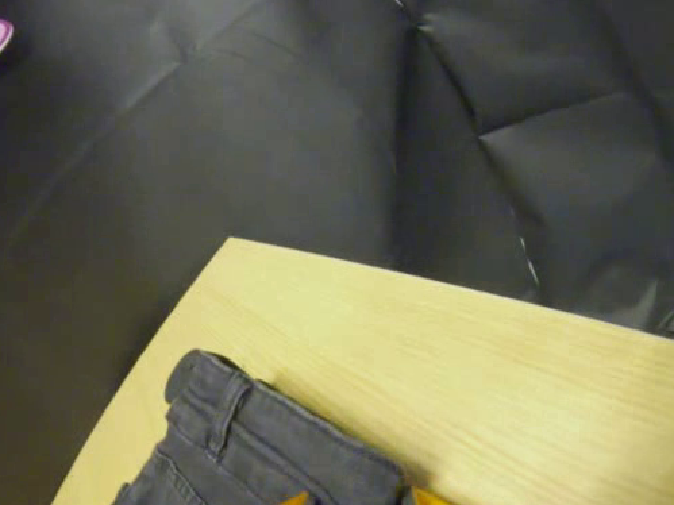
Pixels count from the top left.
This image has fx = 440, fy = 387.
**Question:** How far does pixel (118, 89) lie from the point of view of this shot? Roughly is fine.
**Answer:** It's about 39 centimeters away.

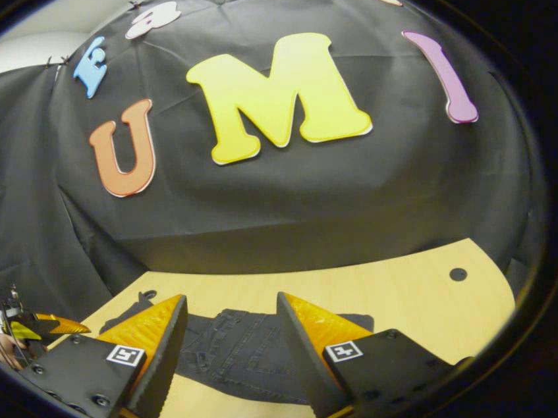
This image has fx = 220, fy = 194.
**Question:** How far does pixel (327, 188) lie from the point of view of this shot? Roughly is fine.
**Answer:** It's about 46 centimeters away.

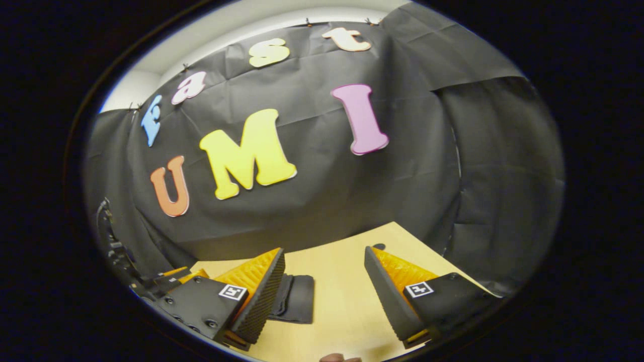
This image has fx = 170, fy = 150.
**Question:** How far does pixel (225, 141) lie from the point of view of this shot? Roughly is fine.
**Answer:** It's about 54 centimeters away.

